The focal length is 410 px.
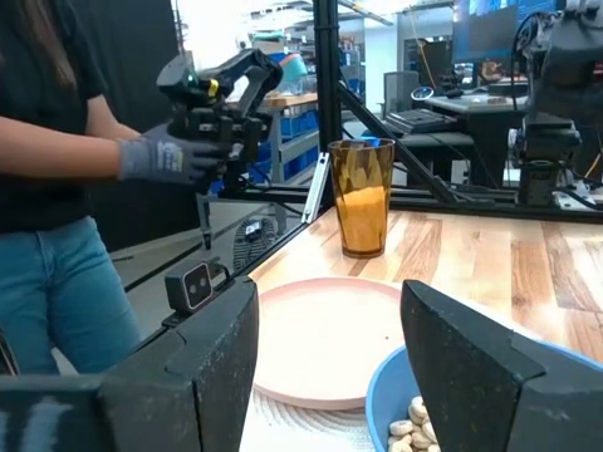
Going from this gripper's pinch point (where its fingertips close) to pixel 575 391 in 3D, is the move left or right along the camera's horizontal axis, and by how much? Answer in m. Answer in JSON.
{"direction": "right", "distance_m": 0.030}

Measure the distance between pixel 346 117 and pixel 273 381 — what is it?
0.60m

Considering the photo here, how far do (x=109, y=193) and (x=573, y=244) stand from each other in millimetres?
3237

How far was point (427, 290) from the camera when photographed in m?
0.10

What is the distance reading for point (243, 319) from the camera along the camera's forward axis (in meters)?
0.08

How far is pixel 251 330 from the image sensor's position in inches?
3.64

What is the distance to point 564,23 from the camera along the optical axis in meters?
0.49

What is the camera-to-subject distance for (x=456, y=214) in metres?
0.77

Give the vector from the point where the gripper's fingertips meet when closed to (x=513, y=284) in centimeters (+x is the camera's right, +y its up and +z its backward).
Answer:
(25.4, -5.3, -39.8)

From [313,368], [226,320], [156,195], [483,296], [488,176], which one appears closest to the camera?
[226,320]

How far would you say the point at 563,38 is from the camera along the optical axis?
485mm

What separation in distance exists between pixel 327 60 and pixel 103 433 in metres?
0.81

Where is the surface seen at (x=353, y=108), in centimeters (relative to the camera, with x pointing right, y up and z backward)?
(9.9, 22.5, -78.3)

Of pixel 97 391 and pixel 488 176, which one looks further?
pixel 488 176

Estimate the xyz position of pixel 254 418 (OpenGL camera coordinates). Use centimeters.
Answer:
(-3.8, -15.4, -32.2)

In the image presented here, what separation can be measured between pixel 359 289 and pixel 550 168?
42.5 centimetres

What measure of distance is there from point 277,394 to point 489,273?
34.8cm

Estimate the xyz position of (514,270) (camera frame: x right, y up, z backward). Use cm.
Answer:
(27.9, -5.9, -54.1)

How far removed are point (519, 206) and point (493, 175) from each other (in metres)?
0.55

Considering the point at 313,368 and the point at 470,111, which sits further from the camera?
the point at 470,111

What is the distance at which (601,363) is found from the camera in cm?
35.9

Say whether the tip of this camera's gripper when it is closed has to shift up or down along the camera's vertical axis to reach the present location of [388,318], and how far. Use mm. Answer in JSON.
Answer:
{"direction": "down", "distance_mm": 79}

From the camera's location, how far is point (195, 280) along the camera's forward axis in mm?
466

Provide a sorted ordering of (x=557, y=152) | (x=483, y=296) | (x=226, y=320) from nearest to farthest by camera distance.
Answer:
(x=226, y=320) < (x=483, y=296) < (x=557, y=152)

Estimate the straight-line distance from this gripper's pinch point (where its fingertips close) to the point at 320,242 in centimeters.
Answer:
56.0

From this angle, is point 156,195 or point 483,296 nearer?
point 483,296

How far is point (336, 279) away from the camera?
0.50 m
